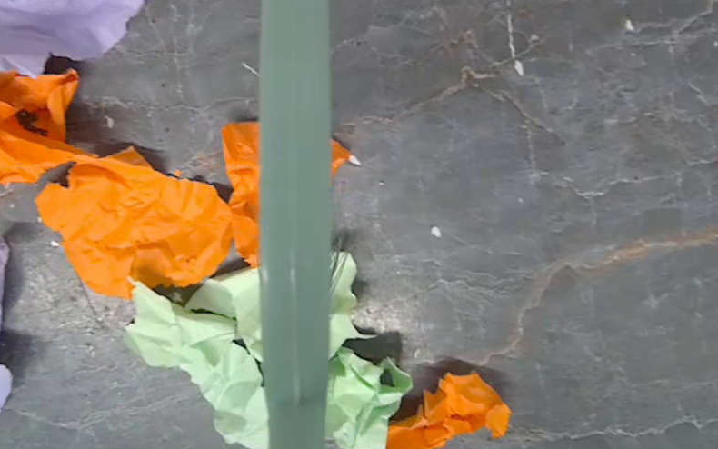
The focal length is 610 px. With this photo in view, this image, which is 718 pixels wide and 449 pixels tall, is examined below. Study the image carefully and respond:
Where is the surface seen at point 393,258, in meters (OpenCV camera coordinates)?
(0.014, 0.013, 0.291)

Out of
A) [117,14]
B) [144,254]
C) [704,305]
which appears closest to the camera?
[117,14]

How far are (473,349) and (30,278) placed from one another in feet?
0.705

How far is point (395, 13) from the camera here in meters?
0.262

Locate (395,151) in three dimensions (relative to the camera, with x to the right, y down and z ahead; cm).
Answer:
(1.5, -3.2, 27.8)

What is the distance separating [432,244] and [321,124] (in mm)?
217

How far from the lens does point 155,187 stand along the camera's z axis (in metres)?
0.275

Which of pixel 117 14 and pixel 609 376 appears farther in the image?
pixel 609 376

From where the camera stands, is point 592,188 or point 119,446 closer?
point 592,188

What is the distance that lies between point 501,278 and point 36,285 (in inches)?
8.73

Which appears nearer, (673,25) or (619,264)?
(673,25)

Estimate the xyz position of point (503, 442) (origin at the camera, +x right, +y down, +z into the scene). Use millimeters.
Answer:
(67, 96, 317)

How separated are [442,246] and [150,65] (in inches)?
6.09

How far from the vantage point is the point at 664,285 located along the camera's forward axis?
30.0 cm

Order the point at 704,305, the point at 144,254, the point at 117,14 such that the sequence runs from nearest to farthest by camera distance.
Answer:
1. the point at 117,14
2. the point at 144,254
3. the point at 704,305

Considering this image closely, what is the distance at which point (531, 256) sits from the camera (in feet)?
0.963

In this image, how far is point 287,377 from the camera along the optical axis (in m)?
0.080

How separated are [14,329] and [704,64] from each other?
339 mm

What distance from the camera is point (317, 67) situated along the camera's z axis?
0.078 m

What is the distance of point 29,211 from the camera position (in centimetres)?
27.8

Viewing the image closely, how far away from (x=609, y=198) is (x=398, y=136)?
0.098 metres

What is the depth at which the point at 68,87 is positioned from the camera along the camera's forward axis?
10.00 inches

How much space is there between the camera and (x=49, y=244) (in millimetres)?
282
